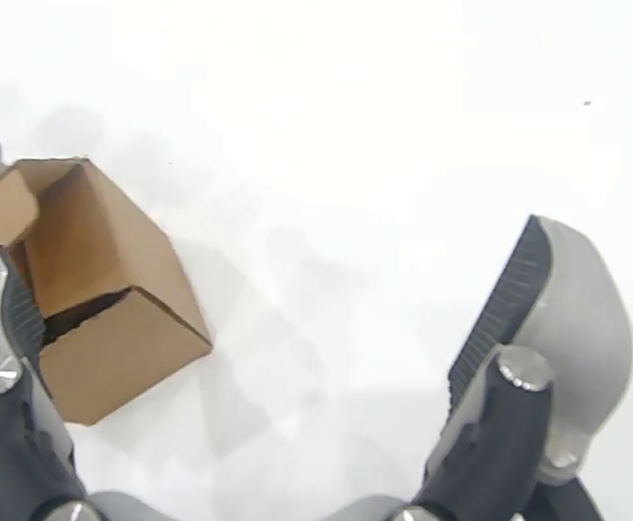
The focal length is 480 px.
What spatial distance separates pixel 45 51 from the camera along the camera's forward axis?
1.267ft

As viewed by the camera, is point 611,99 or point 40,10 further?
point 40,10

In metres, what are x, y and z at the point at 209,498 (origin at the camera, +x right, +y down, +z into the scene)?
(-0.044, 0.104, 0.211)

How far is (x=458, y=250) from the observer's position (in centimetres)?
23.8

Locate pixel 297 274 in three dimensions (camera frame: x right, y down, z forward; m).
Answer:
(-0.007, 0.007, 0.247)

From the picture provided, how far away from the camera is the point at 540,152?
0.251 metres

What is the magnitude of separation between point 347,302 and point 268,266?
45mm

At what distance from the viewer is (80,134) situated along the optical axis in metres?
0.326

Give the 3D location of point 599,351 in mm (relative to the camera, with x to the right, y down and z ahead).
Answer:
(44, 14, 83)

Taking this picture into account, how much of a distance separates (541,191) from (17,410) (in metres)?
0.237

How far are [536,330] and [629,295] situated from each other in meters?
0.162

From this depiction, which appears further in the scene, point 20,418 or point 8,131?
point 8,131

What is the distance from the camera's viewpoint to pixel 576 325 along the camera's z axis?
83 millimetres

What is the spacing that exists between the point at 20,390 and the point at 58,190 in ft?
0.483

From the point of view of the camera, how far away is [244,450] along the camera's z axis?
8.51 inches

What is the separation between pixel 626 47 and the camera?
267mm

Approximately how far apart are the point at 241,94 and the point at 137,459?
0.228 m

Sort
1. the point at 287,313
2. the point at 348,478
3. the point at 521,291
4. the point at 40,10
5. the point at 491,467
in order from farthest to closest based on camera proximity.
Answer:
1. the point at 40,10
2. the point at 287,313
3. the point at 348,478
4. the point at 521,291
5. the point at 491,467

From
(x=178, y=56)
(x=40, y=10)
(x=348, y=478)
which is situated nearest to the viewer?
(x=348, y=478)

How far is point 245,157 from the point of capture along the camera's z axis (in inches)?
11.26

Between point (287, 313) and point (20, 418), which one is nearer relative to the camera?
point (20, 418)

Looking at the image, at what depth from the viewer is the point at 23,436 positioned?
0.072 meters

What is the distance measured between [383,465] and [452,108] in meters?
0.186
